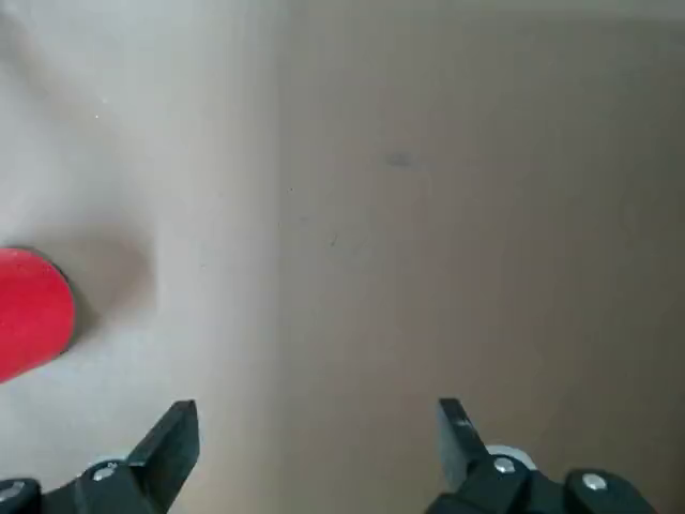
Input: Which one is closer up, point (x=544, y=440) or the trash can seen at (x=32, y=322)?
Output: The trash can seen at (x=32, y=322)
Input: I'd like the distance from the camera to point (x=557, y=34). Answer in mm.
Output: About 597 millimetres
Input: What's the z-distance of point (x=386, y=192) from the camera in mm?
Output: About 617 millimetres
